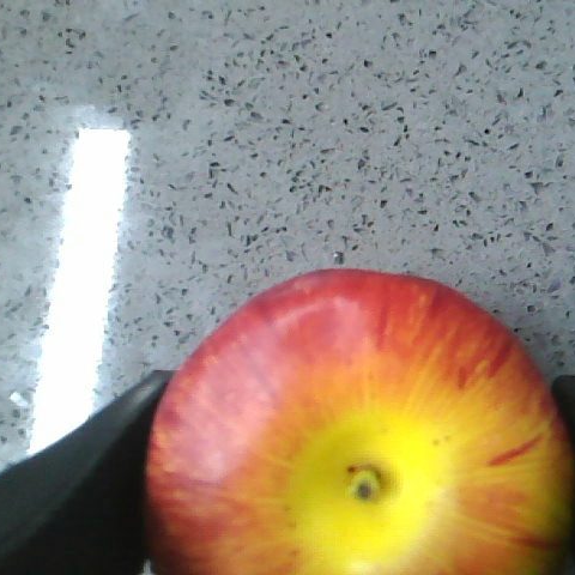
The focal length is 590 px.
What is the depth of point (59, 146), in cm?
16.0
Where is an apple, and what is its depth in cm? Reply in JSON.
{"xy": [362, 425], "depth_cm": 9.0}
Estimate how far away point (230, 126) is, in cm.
16.0
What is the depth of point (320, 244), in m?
0.156
